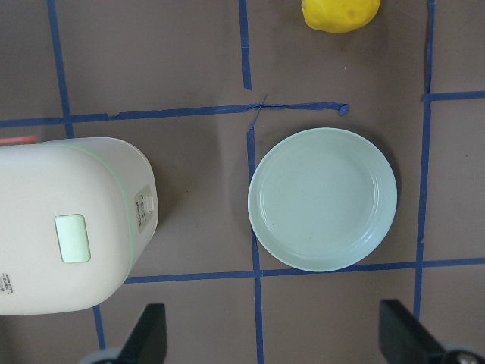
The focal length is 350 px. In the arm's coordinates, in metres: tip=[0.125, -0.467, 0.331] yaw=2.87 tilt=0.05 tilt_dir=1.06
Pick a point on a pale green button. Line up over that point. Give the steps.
Pale green button: at (70, 225)
Where the gripper would land: (256, 191)
Offset right in the image: about -0.167 m
Offset up in the image: about 0.000 m
Image right, in the arm's axes = (cos(yaw), sin(yaw)) = (cos(2.87), sin(2.87)) = (-0.963, 0.268)
Image up, in the arm's axes = (-sin(yaw), cos(yaw)) = (-0.268, -0.963)
Move = offset right * image right + offset up * image up = -0.167 * (-0.963, 0.268) + 0.000 * (-0.268, -0.963) = (0.161, -0.045) m
New position = tip + move = (0.125, -0.467) + (0.161, -0.045) = (0.286, -0.512) m
Length of the move = sqrt(0.161^2 + (-0.045)^2) = 0.167 m
Lined up before moving (within 0.02 m)? 0.167 >= 0.02, so no
